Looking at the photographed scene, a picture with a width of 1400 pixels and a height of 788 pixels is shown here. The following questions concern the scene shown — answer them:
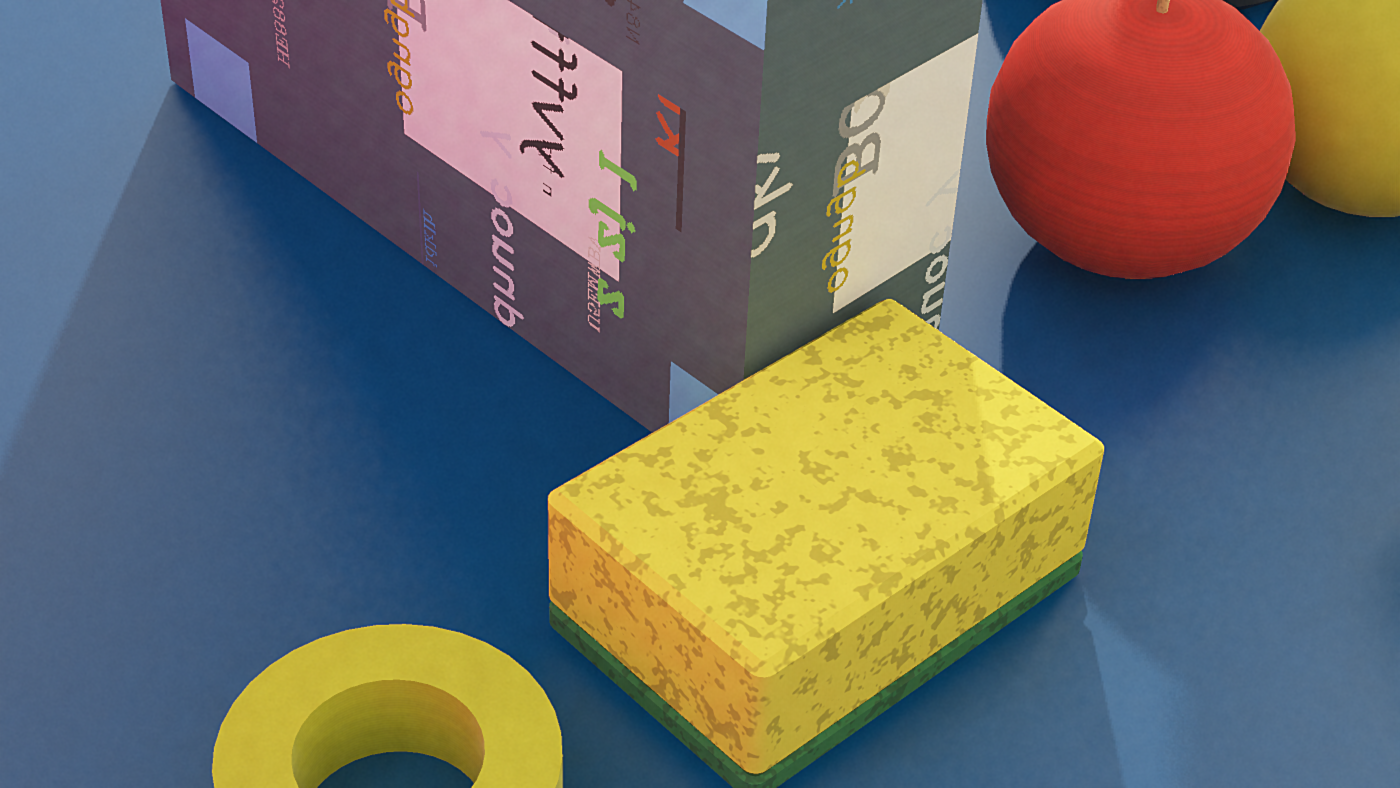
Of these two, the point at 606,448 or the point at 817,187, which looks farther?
the point at 606,448

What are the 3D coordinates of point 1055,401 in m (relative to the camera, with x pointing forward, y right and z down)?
(0.497, 0.074, 0.002)

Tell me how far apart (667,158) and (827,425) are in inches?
2.25

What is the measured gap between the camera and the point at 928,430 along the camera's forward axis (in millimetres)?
437

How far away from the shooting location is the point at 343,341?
503 millimetres

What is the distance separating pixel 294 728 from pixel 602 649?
61 mm

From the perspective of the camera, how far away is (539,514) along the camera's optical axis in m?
0.47

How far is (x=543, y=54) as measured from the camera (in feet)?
1.48

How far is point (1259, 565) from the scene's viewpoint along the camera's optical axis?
46.3 centimetres

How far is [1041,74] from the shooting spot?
49.8cm

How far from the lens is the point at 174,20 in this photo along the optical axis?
0.56 meters

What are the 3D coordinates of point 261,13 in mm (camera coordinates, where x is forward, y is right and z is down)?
(524, -96, -84)

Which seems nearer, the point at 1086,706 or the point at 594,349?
the point at 1086,706

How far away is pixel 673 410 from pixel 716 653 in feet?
0.28

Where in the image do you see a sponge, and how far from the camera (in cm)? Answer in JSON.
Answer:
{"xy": [818, 541], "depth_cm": 41.4}

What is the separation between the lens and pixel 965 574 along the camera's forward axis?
42.4cm

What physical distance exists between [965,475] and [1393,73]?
0.505 ft

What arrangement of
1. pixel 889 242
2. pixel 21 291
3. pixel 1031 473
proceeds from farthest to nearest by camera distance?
pixel 21 291
pixel 889 242
pixel 1031 473
